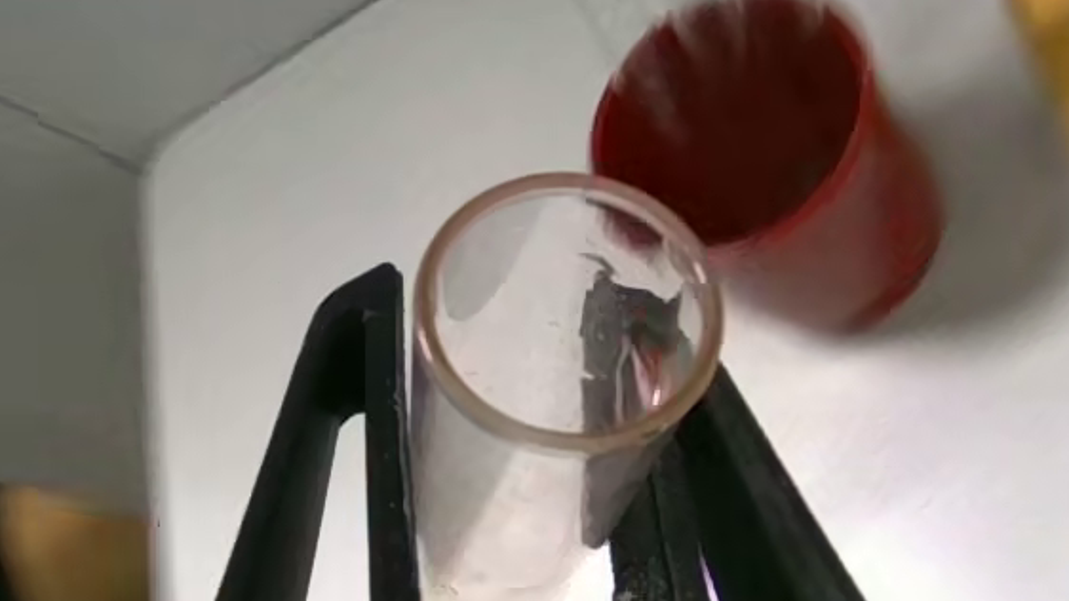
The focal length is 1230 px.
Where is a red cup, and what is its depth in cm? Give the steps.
Pixel: (746, 128)
Opposite edges: (649, 35), (924, 268)
Size in pixels = sqrt((924 - 649)^2 + (268 - 35)^2) = 360 px
Physical size: about 11.0 cm
Distance = focal length * physical size / size in pixels = 1230 * 11.0 / 360 = 37.6 cm
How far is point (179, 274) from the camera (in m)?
0.621
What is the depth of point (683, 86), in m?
0.362
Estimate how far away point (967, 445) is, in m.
0.362
